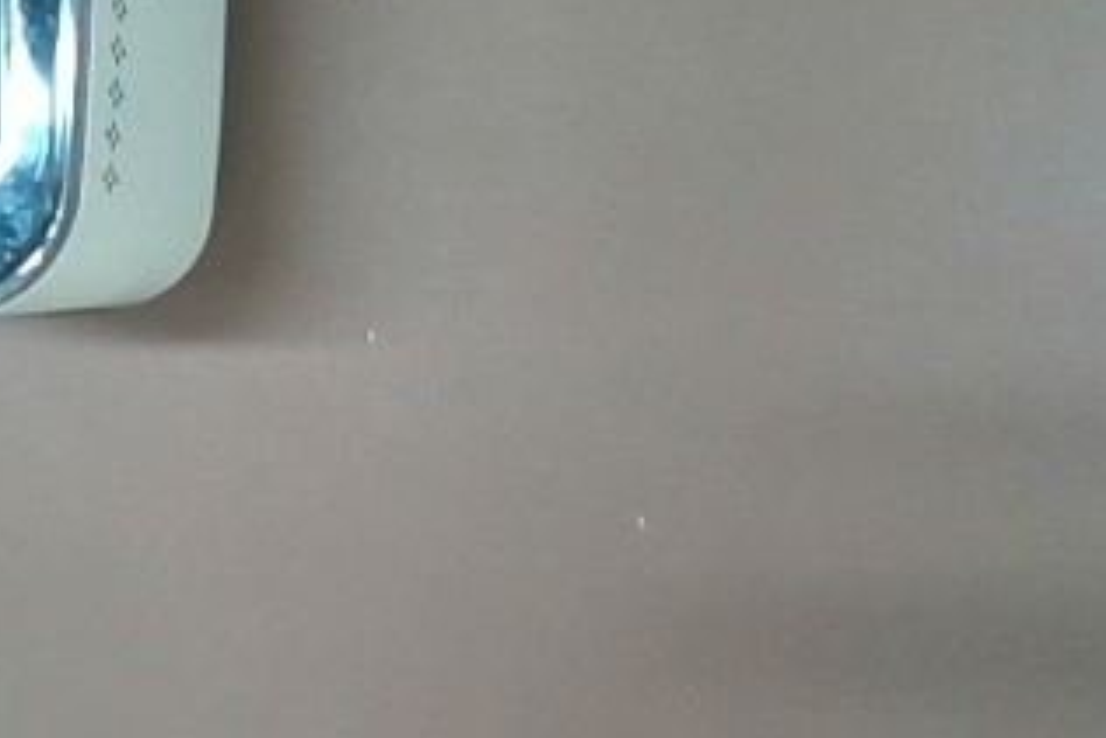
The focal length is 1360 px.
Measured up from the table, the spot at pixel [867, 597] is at 0 mm.
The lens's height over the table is 576 mm.
